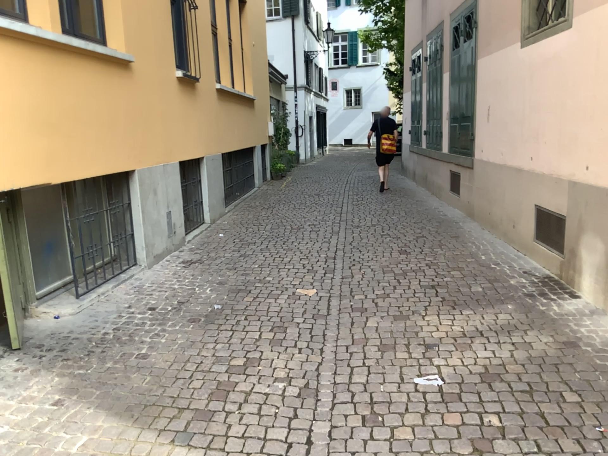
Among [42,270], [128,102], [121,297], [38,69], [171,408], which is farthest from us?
[128,102]

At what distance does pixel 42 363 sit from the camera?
316 centimetres

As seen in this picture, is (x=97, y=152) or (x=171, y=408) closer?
(x=171, y=408)

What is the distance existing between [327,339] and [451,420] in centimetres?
117

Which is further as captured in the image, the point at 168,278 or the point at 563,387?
the point at 168,278

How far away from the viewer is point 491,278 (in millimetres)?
4582

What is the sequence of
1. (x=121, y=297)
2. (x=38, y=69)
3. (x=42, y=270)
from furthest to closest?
(x=121, y=297)
(x=42, y=270)
(x=38, y=69)

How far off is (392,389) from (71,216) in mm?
2871

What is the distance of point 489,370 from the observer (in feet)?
9.65

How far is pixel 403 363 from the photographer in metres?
3.10

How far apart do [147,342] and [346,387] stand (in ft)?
4.79

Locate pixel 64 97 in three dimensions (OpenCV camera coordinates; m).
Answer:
(-1.78, -0.99, 3.81)

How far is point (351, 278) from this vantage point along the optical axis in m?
4.85

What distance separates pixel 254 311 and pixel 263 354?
775 mm

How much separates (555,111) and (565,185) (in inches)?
26.4

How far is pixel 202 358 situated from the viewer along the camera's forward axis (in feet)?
10.6

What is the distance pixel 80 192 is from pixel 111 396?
6.71 ft

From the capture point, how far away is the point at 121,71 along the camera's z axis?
4652 millimetres

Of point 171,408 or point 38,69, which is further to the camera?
point 38,69

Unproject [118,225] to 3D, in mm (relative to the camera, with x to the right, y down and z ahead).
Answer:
(-1725, -25, 4820)

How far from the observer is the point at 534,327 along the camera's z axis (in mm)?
3465

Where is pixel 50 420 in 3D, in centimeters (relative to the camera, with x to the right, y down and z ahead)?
(-126, 97, 255)

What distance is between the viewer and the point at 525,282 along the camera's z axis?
439 centimetres
